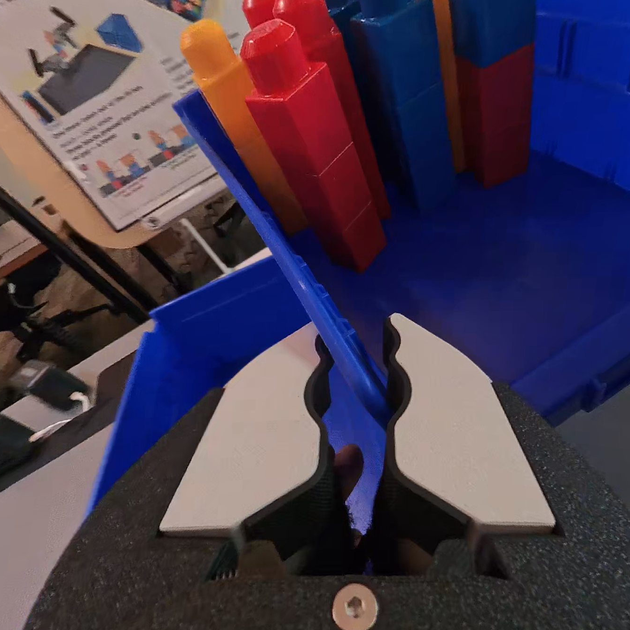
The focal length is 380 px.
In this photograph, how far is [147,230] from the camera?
474 millimetres

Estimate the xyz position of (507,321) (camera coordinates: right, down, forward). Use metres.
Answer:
(0.104, 0.004, 0.192)

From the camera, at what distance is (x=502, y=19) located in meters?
0.19

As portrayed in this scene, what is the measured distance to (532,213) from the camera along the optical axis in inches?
8.94

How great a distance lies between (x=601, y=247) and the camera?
194 millimetres

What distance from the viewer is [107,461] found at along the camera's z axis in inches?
11.67

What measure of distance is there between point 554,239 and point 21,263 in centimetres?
177.6

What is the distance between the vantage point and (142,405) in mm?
355

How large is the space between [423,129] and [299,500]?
224 mm

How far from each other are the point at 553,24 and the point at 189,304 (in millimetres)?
380

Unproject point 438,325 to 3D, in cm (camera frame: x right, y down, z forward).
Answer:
(7.1, 0.7, 20.8)

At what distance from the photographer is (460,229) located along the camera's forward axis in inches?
9.52

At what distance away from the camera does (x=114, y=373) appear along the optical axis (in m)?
0.59

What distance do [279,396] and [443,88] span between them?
0.682 feet

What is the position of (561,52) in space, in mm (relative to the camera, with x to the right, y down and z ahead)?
(141, -147, 213)

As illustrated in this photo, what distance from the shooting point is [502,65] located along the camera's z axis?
0.20 meters

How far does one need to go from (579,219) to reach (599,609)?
0.22 m
